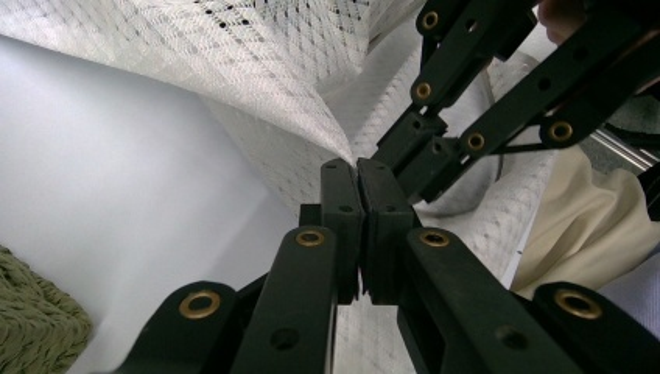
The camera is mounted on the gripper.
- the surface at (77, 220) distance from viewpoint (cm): 13.4
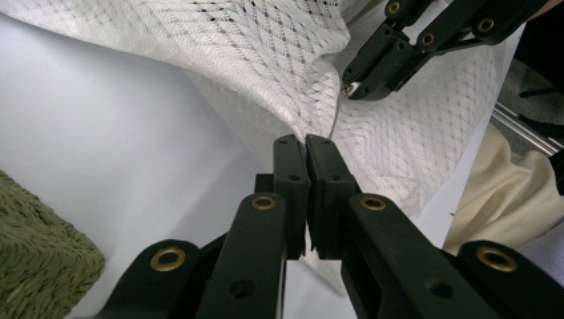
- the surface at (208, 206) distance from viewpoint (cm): 14.6
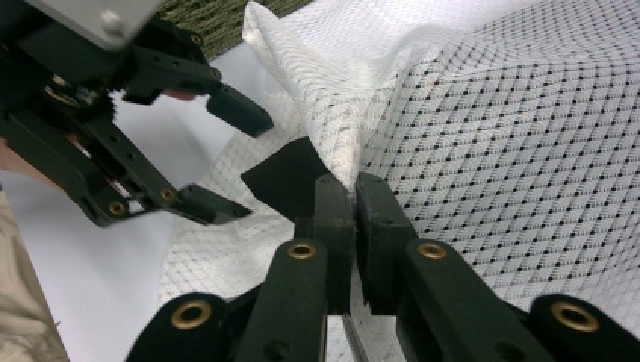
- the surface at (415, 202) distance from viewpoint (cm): 12.9
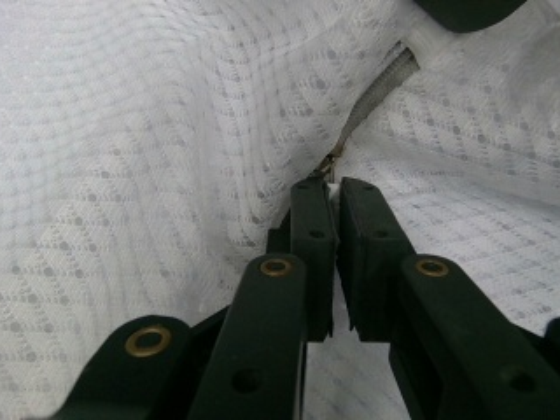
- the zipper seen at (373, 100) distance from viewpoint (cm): 10.3
